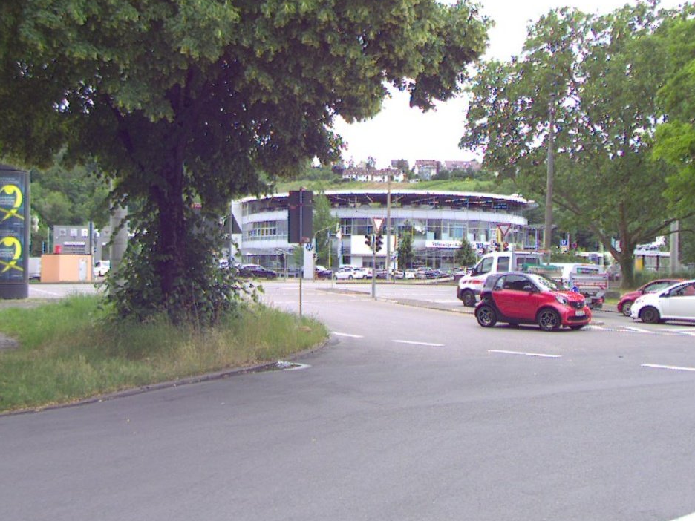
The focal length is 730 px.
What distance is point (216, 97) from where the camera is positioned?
43.7ft

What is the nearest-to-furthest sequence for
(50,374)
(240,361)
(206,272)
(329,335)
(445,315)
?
(50,374), (240,361), (206,272), (329,335), (445,315)

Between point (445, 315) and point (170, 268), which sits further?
point (445, 315)

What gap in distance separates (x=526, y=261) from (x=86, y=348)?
68.9ft

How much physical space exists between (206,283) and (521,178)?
125 feet

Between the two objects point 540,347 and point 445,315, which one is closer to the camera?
point 540,347

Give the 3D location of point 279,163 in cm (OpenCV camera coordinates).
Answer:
(-155, -209, 1626)

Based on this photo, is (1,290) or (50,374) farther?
(1,290)

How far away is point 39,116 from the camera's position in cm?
1434

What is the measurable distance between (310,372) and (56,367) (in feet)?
11.5

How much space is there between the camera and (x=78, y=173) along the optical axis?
1469 cm

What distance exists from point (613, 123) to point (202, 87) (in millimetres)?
38588

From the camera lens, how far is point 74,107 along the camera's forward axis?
1352 cm

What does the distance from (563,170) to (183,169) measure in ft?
119

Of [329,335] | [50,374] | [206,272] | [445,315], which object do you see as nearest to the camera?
[50,374]

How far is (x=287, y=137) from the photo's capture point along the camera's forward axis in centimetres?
1574

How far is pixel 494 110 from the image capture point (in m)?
51.9

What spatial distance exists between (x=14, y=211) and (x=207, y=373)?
1719cm

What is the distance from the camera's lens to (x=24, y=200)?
24.7 metres

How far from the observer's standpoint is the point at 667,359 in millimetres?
12400

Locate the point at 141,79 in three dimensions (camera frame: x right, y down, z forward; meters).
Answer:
(-3.05, -2.57, 10.50)

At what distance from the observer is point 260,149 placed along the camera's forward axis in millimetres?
14730

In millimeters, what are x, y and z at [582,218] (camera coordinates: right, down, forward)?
(14780, -2591, 48523)
